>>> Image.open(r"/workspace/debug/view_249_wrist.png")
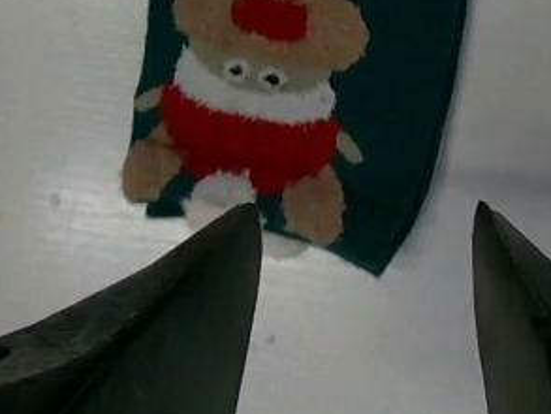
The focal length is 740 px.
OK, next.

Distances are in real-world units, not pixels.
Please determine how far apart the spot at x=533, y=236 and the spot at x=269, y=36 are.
Just about 94mm.
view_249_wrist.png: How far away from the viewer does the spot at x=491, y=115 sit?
It's roughly 201mm from the lens.
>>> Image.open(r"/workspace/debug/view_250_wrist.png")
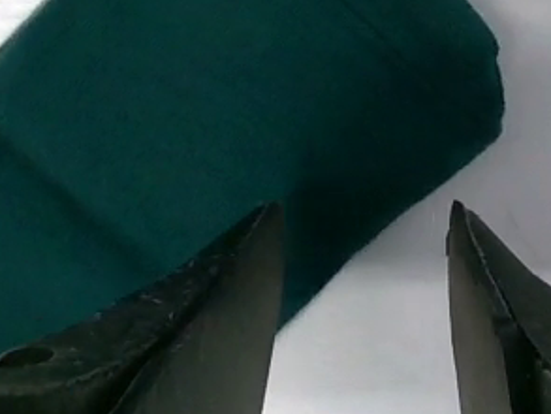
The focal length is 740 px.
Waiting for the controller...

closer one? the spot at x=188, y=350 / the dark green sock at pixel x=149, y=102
The spot at x=188, y=350.
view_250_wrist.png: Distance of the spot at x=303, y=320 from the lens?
181mm from the camera.
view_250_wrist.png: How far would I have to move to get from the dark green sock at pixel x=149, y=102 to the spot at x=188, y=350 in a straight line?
I'd say 79mm.
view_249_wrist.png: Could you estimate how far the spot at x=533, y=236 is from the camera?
Close to 207mm.
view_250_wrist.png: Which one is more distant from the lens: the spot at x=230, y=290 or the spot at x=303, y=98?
the spot at x=303, y=98
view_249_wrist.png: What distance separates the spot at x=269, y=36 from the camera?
Depth: 202mm.
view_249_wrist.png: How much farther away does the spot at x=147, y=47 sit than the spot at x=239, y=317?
My estimate is 79mm.
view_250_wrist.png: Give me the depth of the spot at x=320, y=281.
It's about 175mm away.
